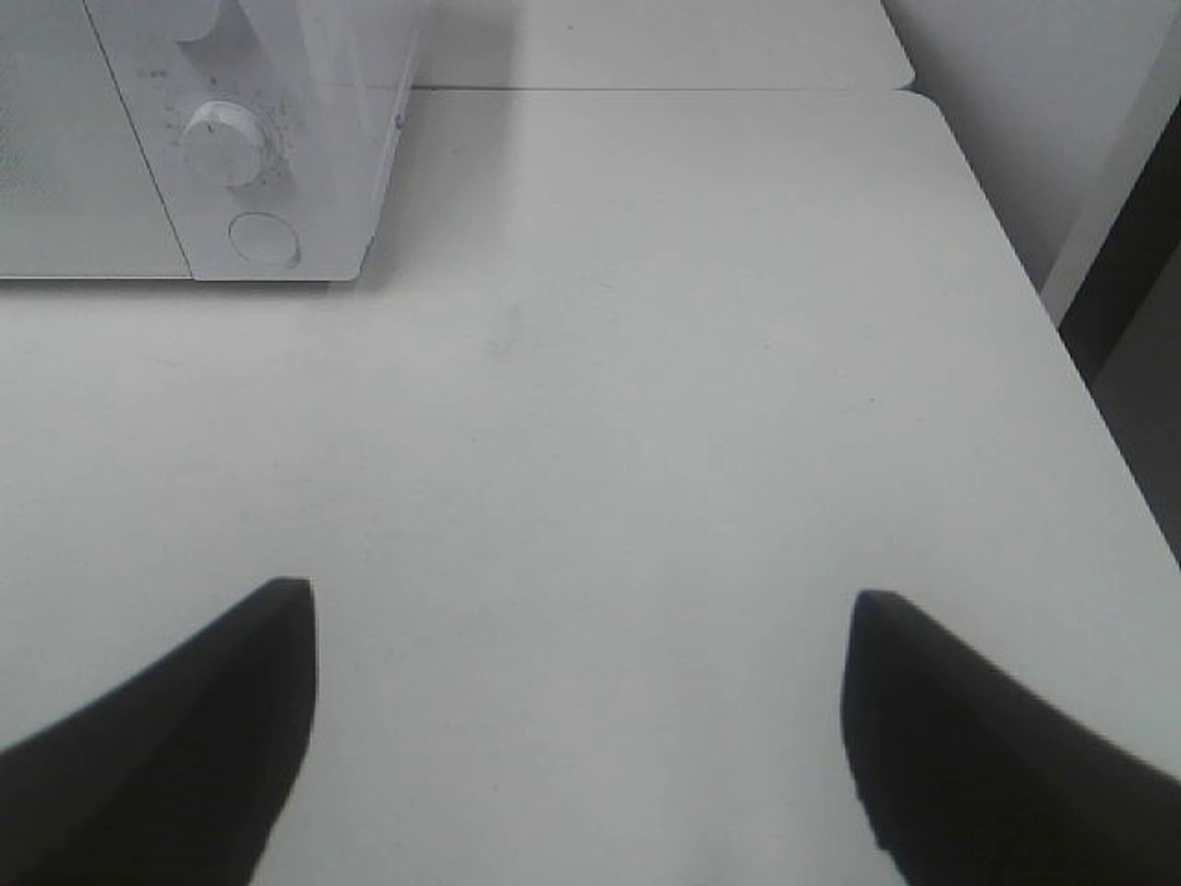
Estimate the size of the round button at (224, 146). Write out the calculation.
Real size ≈ 3.8 cm
Edge pixels: (201, 170), (255, 116)
Size in the image = √((255 − 201)² + (170 − 116)²) = 76 px
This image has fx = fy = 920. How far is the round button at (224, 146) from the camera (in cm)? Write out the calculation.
Depth = focal length × real size / size in the image = 920 × 3.8 / 76 = 46.0 cm
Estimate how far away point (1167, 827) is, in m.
0.07
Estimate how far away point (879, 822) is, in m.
0.11
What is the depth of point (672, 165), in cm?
62.6
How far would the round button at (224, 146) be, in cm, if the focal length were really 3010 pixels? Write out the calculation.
Depth = focal length × real size / size in the image = 3010 × 3.8 / 76 = 150.5 cm
